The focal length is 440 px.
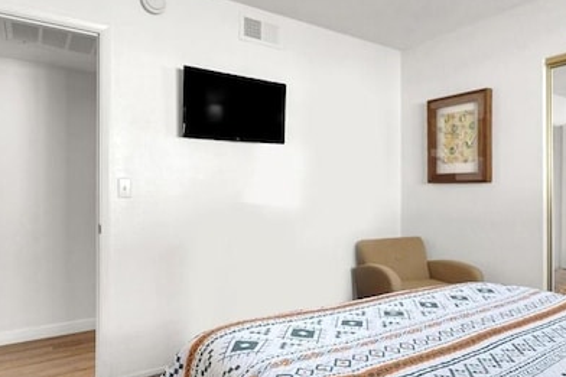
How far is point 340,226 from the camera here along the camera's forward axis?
140 inches

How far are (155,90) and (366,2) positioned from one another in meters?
1.52

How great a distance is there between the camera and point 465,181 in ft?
10.8

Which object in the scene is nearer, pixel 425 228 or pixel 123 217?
pixel 123 217

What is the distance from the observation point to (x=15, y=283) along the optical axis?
3.60m

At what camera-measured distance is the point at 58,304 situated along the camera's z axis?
3.76 metres

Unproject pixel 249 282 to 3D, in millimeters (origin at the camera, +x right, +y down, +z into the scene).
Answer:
(-231, 655, 3112)

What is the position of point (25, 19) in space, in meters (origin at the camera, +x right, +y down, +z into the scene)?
(-1.37, -0.90, 2.39)

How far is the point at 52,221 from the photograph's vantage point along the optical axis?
373 cm

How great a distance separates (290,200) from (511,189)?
5.19ft

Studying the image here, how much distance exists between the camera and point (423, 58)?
3.65 meters

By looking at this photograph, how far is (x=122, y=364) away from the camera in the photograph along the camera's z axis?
267cm

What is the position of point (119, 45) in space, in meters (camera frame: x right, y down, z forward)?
(-0.96, -0.84, 2.61)

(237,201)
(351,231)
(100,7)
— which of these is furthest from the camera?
(351,231)

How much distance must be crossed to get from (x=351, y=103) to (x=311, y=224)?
106 cm

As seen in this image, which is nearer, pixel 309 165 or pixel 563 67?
pixel 563 67

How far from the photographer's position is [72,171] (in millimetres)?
3803

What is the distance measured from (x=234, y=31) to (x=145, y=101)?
0.81m

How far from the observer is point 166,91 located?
2764 mm

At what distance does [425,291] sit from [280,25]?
2.17 m

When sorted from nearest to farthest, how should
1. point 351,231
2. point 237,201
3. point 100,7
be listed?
1. point 100,7
2. point 237,201
3. point 351,231

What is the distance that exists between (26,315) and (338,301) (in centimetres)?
249

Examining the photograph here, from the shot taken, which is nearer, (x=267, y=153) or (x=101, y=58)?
(x=101, y=58)
